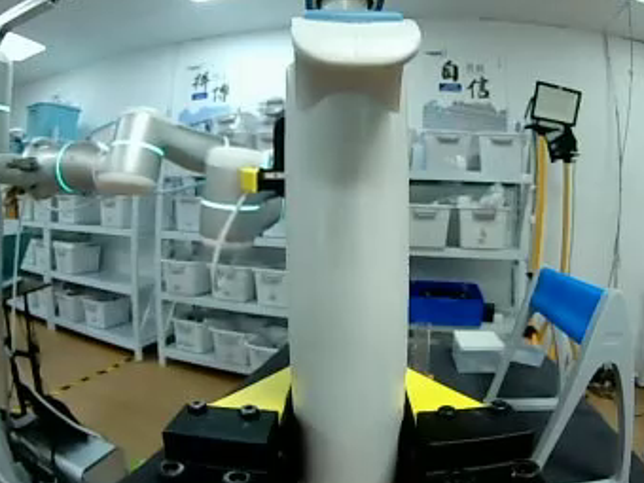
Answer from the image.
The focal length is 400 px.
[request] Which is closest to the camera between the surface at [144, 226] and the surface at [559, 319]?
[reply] The surface at [559, 319]
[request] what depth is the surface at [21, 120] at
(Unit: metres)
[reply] About 3.77 m
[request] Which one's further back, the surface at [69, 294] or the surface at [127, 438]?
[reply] The surface at [69, 294]
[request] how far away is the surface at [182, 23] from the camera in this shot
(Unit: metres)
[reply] About 2.80 m
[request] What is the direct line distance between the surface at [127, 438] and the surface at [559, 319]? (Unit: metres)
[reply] About 1.93 m
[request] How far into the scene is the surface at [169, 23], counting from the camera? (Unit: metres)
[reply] About 2.78 m
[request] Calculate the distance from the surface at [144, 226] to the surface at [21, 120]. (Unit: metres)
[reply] About 2.93 m
